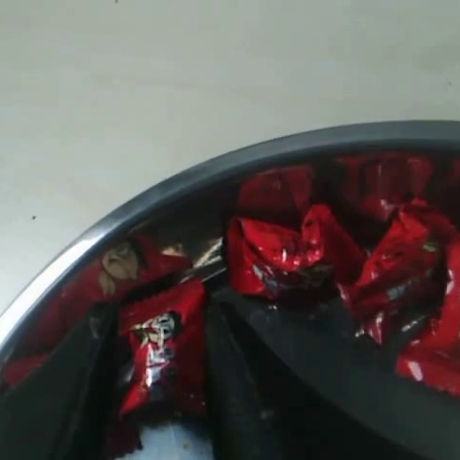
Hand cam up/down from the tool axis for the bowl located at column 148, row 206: up
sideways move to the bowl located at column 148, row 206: 4 mm left
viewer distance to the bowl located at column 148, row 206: 137 mm
